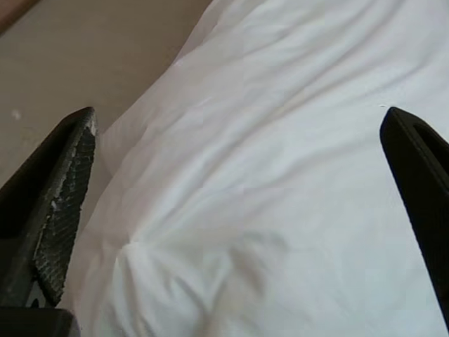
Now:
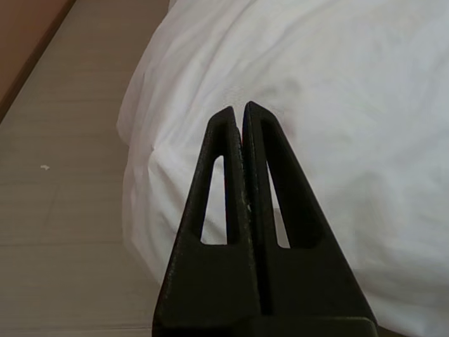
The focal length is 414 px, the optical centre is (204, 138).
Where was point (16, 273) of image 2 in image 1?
out of view
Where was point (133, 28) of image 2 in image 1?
out of view
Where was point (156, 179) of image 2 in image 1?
[120, 271]
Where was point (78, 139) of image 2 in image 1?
[58, 97]
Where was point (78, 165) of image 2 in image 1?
[49, 125]
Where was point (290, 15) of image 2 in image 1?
[306, 148]
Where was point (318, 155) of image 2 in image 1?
[277, 323]
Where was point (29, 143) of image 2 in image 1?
[8, 82]
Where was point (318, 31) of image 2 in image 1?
[325, 182]
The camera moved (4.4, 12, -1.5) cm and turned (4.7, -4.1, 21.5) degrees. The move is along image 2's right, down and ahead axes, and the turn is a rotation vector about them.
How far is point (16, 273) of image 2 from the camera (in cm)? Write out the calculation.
Same point in image 1: out of view, so can't triangulate
Estimated depth ≈ 90.9 cm
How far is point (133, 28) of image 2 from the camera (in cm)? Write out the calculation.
Same point in image 1: out of view, so can't triangulate
Estimated depth ≈ 175.5 cm
